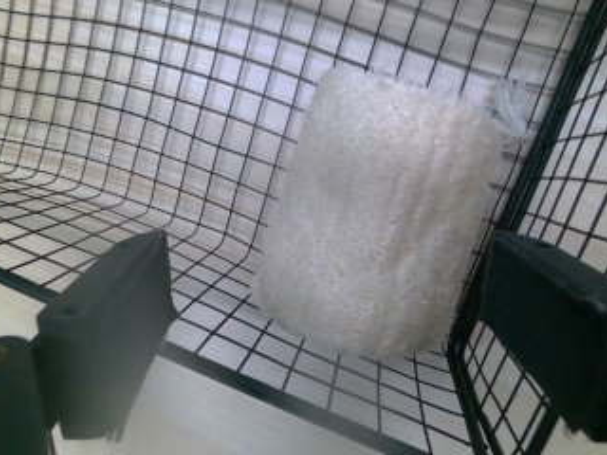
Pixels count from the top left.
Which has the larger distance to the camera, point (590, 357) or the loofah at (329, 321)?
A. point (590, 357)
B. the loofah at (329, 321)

B.

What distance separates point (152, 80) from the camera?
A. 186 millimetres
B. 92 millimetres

A.

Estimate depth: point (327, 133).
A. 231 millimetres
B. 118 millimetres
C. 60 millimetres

B.

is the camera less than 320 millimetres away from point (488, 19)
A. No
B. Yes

B.

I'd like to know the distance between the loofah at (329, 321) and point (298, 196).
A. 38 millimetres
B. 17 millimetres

A.

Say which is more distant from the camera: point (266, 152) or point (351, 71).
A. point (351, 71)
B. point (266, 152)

B.

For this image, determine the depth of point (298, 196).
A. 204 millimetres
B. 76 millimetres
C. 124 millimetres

C.

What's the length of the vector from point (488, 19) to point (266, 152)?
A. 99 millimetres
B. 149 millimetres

A.

